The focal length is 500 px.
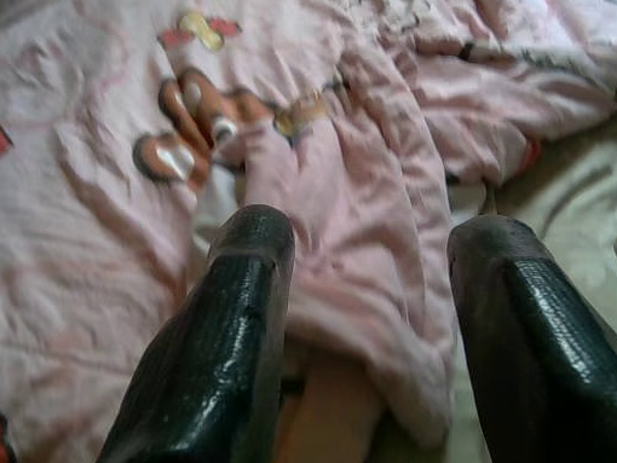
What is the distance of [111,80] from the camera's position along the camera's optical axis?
47.8cm

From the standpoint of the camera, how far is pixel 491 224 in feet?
0.301

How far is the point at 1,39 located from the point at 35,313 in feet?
1.041

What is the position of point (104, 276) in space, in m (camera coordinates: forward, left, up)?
(0.348, 0.141, -0.031)

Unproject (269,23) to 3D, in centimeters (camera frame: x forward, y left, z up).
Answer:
(57.6, 4.7, 24.9)

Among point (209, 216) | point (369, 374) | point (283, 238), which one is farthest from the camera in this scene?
point (209, 216)

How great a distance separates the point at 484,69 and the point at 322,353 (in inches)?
13.02

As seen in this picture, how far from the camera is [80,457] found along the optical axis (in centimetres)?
27.6

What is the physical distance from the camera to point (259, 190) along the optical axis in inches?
12.39

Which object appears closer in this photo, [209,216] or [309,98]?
[209,216]

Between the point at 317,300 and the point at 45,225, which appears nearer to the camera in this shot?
the point at 317,300

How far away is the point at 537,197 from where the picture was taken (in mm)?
415

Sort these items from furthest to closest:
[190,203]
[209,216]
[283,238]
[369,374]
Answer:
[190,203] → [209,216] → [369,374] → [283,238]

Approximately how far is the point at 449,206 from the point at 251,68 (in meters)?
0.274

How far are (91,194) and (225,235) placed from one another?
1.117ft

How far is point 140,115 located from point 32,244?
156 millimetres

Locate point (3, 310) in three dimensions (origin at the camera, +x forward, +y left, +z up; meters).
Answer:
(0.326, 0.196, -0.050)

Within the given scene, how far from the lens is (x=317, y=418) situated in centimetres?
25.8

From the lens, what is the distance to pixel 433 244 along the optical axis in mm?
327

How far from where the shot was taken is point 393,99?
0.389 m

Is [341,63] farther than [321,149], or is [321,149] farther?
[341,63]

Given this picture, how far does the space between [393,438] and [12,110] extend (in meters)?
0.421

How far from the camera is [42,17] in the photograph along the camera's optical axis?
0.514 metres
